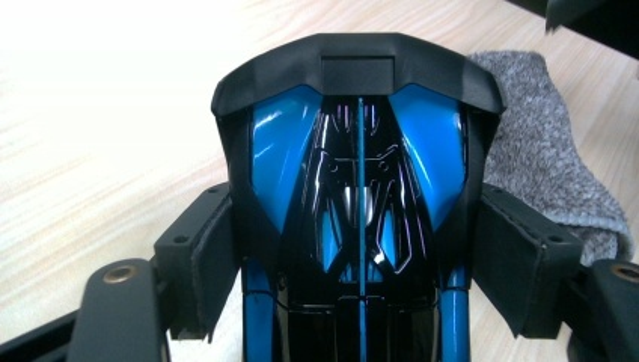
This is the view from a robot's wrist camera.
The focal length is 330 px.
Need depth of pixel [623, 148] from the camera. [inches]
9.8 in
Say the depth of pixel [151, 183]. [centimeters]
18.4 cm
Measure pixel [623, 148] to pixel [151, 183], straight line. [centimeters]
33.4 cm
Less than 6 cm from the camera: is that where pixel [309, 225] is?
no
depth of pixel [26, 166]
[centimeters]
18.1 cm
